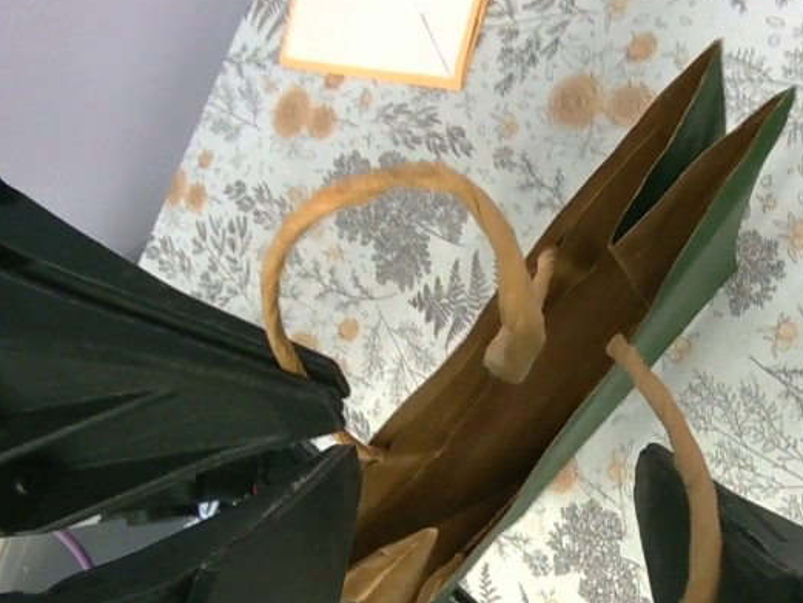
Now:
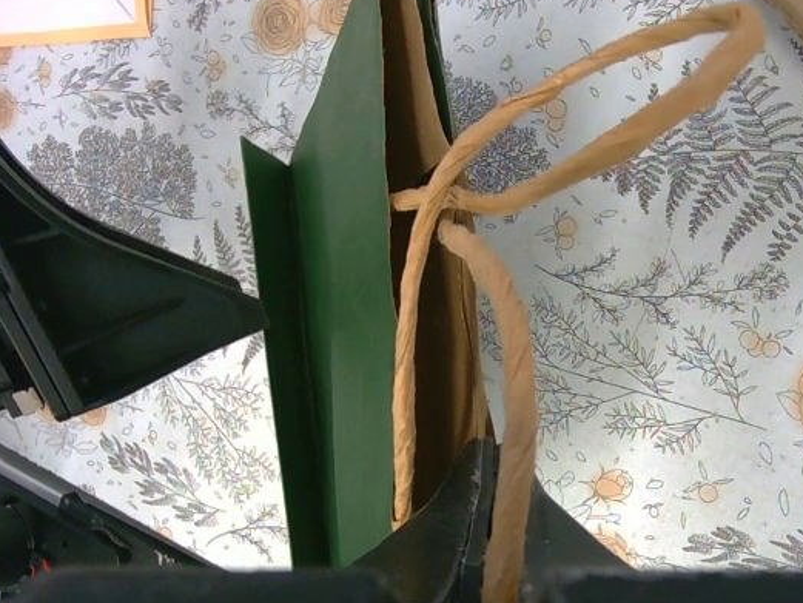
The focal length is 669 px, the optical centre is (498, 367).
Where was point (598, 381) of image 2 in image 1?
[783, 469]
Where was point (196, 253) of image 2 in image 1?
[453, 272]
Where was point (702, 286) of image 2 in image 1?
out of view
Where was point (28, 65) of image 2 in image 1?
[354, 92]
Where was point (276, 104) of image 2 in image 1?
[553, 168]
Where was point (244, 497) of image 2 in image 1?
hidden
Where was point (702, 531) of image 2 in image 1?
out of view
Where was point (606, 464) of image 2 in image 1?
hidden
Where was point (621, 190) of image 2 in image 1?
out of view
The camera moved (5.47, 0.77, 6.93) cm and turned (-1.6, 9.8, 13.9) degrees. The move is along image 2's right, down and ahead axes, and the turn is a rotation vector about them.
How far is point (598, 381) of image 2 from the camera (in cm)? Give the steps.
Same point in image 1: (783, 469)
Lens distortion: small
With the camera's turn undone = (783, 469) rotated by (1.6, -9.8, -13.9) degrees = (669, 391)
Parallax in x = 669 - 598 = 71 px
Pixels from centre = 669 - 498 = 171 px
Depth = (focal length × move right - pixels from centre × move ahead) / parallax = (669 × 5.47 - 171 × 6.93) / 71 = (3659.43 - 1185.03) / 71 = 2474.4 / 71 = 34.9 cm
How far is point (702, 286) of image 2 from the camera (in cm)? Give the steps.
Same point in image 1: out of view, so can't triangulate
Estimated depth ≈ 32.1 cm
